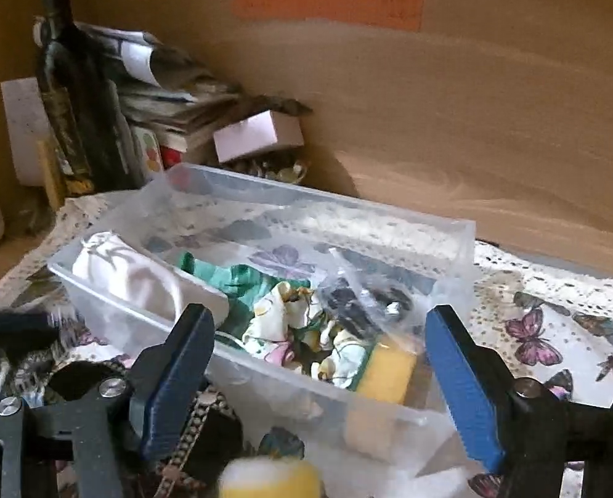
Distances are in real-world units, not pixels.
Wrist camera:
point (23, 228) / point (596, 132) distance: 64.2 cm.
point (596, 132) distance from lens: 27.7 cm.
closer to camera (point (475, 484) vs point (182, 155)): Point (475, 484).
